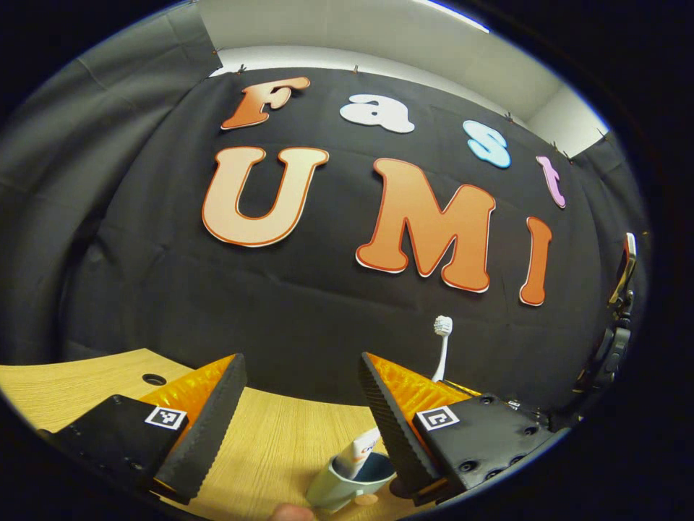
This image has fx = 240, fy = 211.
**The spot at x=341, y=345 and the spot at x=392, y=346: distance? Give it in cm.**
approx 12.9 centimeters

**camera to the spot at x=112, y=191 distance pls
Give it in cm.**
It's about 45.8 centimeters away.

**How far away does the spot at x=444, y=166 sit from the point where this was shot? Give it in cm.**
64.5 centimeters from the camera.

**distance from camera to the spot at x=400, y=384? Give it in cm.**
10.0 centimeters or so.

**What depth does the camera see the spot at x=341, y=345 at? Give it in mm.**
The camera is 517 millimeters from the spot at x=341, y=345.

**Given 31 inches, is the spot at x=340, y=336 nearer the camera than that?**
Yes.

